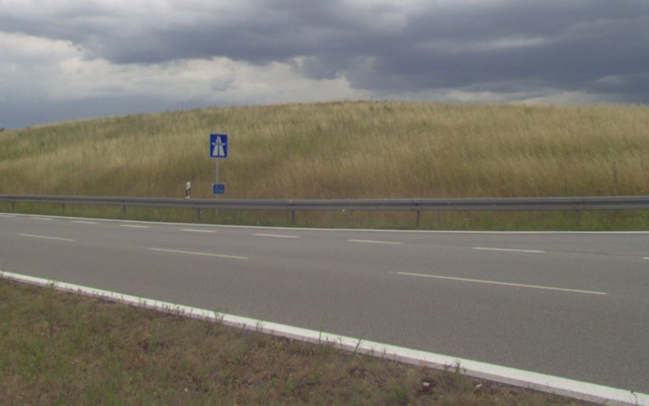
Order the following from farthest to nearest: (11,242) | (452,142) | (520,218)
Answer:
(452,142) > (520,218) > (11,242)

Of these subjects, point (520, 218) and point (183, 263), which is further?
point (520, 218)

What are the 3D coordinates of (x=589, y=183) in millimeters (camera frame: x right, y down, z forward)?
(8270, -605, 21464)

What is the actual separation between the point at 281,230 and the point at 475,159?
9.26 meters

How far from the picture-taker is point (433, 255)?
12.1 m

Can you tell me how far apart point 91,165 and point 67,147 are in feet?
41.5

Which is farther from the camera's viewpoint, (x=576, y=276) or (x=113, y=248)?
(x=113, y=248)

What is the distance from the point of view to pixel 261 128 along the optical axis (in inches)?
1621

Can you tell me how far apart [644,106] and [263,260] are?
126 feet

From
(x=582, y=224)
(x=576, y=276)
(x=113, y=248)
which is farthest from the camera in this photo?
(x=582, y=224)

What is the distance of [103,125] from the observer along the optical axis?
58753 mm

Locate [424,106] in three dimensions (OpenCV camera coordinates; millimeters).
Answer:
(7003, -6648, 47385)

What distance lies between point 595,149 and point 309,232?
1497 cm

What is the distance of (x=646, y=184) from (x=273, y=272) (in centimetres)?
1527

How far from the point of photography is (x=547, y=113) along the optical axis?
4034cm

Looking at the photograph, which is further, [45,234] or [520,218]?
[520,218]

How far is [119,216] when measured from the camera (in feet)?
79.6

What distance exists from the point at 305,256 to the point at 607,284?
17.5 ft

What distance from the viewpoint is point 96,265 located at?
35.6 feet

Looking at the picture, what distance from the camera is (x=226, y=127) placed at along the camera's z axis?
4714 centimetres

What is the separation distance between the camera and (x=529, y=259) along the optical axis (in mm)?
11328

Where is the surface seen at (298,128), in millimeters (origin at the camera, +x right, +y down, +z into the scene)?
(-1671, -4532, 41348)

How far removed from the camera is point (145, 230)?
19.8m
